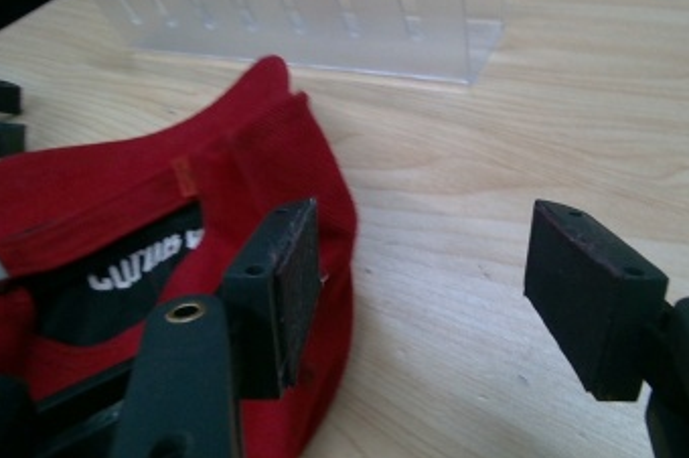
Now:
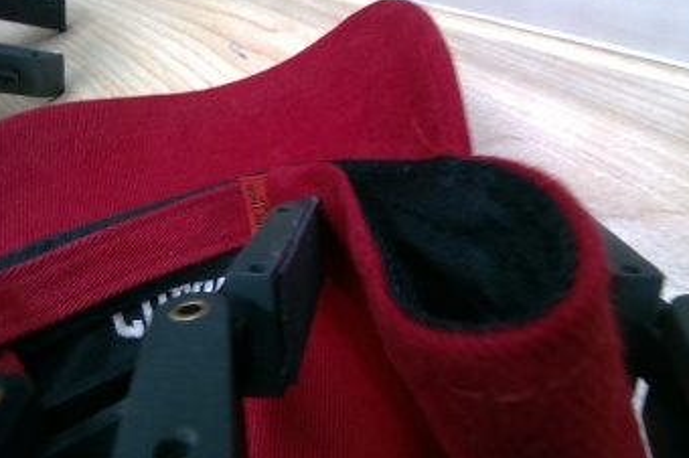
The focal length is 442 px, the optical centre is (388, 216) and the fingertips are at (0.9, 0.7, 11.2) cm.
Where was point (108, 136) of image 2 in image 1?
[74, 168]
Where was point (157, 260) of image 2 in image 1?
[121, 225]
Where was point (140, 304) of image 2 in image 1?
[107, 268]
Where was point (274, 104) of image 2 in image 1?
[196, 135]
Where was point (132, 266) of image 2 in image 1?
[104, 231]
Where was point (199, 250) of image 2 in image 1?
[151, 213]
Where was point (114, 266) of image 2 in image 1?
[92, 232]
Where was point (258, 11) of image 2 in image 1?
[181, 83]
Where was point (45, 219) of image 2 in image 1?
[37, 216]
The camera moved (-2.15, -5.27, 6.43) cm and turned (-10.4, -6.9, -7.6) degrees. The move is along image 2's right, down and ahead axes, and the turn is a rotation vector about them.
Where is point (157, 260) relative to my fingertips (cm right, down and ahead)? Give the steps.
Match in image 1: (121, 225)
Lens distortion: small
Corrected for the turn = (121, 225) rotated by (10.4, 6.9, 7.6) degrees = (191, 116)
Shift in y = 116 − 260 = -144 px
Pixels from centre = 116 − 216 = -100 px
Depth = (focal length × move down − pixels from centre × move ahead) ÷ shift = (442 × (-5.27) − (-100) × 6.43) ÷ (-144) = (-2329.34 − (-643)) ÷ (-144) = -1686.34 ÷ (-144) = 11.7 cm
Right of the camera = (x − centre x) × depth ÷ focal length = (157 − 388) × 11.7 ÷ 442 = -6.1 cm
Down from the camera = (y − centre y) × depth ÷ focal length = (260 − 216) × 11.7 ÷ 442 = 1.2 cm
Offset = (right, down, depth) − fingertips = (-6.1, 1.2, 11.7) − (0.9, 0.7, 11.2) = (-7.0, 0.5, 0.5) cm
Would closing now pinch that exact spot? no
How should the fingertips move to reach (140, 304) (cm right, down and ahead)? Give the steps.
Match in image 1: (107, 268)
Lens distortion: small
Corrected for the turn = (107, 268) rotated by (10.4, 6.9, 7.6) degrees = (177, 155)
Shift in y = 155 − 304 = -149 px
Pixels from centre = 155 − 216 = -61 px
Depth = (focal length × move down − pixels from centre × move ahead) ÷ shift = (442 × (-5.27) − (-61) × 6.43) ÷ (-149) = (-2329.34 − (-392.23)) ÷ (-149) = -1937.11 ÷ (-149) = 13.0 cm
Right of the camera = (x − centre x) × depth ÷ focal length = (140 − 388) × 13.0 ÷ 442 = -7.3 cm
Down from the camera = (y − centre y) × depth ÷ focal length = (304 − 216) × 13.0 ÷ 442 = 2.6 cm
Offset = (right, down, depth) − fingertips = (-7.3, 2.6, 13.0) − (0.9, 0.7, 11.2) = (-8.2, 1.9, 1.8) cm
Would closing now pinch that exact spot? no
